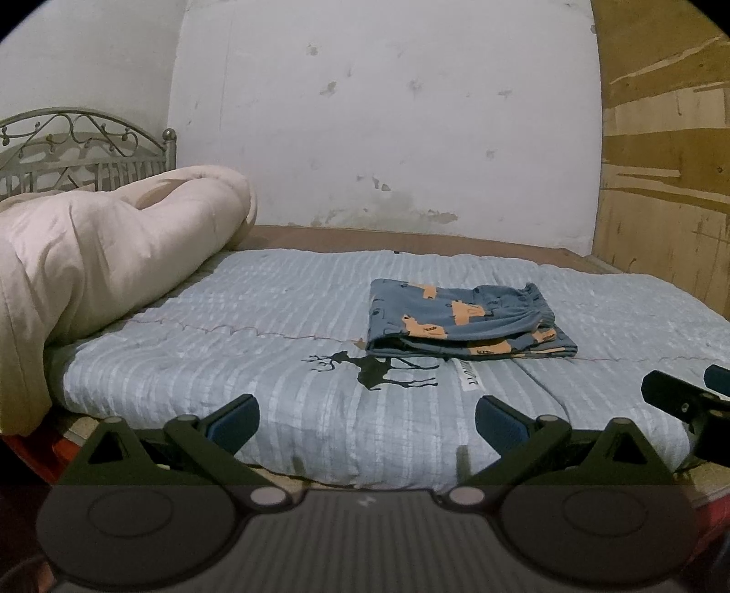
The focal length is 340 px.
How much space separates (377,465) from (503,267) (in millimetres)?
564

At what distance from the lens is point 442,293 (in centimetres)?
43.8

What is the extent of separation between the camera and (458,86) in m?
1.237

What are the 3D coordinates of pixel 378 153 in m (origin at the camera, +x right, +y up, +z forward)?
(0.044, 0.731, 1.407)

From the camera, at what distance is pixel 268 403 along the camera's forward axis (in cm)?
22.0

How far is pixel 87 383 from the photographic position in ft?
0.743

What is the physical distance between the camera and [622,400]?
0.740ft

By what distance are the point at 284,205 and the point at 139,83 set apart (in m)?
1.072

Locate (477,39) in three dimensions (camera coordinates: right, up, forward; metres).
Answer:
(0.503, 1.286, 1.125)

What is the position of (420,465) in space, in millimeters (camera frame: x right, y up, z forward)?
(31, -92, 193)

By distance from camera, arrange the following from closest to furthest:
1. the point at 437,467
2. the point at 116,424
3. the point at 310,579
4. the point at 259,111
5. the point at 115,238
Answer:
the point at 310,579 < the point at 116,424 < the point at 437,467 < the point at 115,238 < the point at 259,111

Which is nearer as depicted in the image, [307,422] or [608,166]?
[307,422]

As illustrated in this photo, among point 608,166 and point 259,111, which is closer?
point 608,166

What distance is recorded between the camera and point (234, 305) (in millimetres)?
448

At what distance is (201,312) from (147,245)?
138 mm

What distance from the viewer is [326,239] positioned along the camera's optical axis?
48.23 inches

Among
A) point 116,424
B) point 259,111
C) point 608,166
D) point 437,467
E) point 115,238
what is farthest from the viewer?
point 259,111

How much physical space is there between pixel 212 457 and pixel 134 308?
17.57 inches

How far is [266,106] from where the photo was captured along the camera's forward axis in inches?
54.01

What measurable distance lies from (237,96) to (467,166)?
1.193 m

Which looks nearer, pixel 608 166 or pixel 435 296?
pixel 435 296

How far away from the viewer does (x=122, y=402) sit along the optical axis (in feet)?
0.737

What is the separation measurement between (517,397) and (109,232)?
0.516 meters
